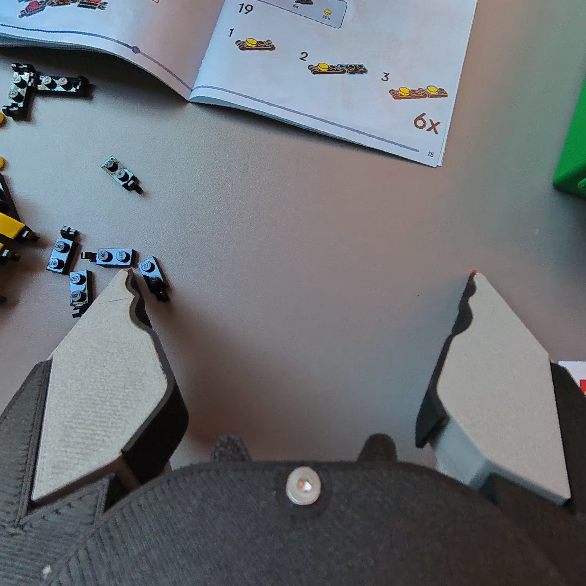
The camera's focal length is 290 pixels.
When the point at 554,382 and the point at 128,272 are compared by distance to the camera, the closer is the point at 554,382.
The point at 484,350 appears at a camera distance of 8 cm.
The depth of the point at 179,216 exceeds that of the point at 61,395 by 7 cm.
